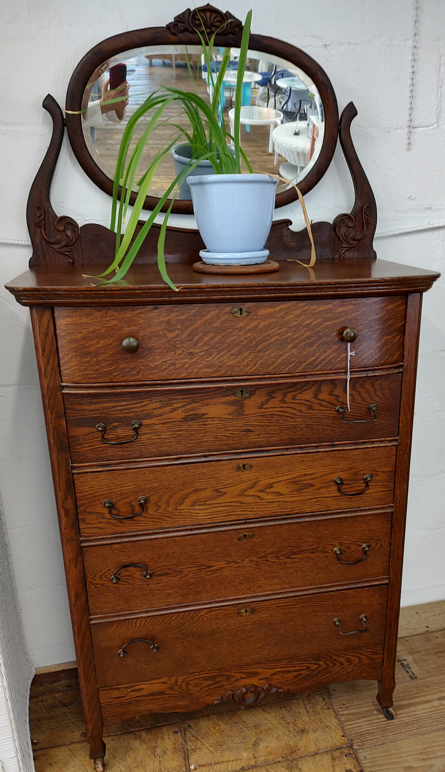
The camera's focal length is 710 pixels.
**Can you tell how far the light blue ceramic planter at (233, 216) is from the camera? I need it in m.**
Approximately 1.45 m.

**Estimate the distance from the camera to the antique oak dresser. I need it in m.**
Approximately 1.47 m.

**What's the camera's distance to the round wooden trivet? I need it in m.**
Approximately 1.44 m.

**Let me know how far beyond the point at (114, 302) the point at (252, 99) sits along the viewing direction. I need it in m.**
Approximately 0.31 m.

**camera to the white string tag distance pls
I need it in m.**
Approximately 1.46 m.

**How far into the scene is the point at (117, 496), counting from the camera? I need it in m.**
Approximately 1.46 m.

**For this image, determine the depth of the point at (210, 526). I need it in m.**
Approximately 1.52 m.

